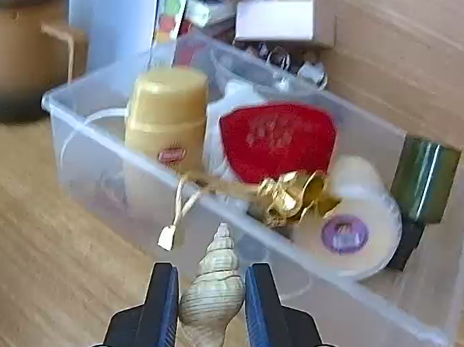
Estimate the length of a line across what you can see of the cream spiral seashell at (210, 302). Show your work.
Real size ≈ 3.2 cm
Edges: (191, 343), (236, 249)
Size in pixels = sqrt((236 - 191)^2 + (343 - 249)^2) = 104 px
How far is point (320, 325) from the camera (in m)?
0.195
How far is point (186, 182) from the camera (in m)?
0.201
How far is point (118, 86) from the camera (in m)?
0.287
